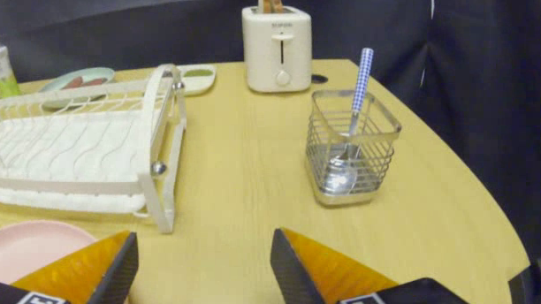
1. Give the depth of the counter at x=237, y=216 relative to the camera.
28.6cm
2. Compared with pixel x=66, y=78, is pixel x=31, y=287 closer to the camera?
yep
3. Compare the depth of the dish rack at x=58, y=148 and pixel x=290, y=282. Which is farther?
the dish rack at x=58, y=148
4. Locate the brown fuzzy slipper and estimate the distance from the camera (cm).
no brown fuzzy slipper in view
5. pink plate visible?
yep
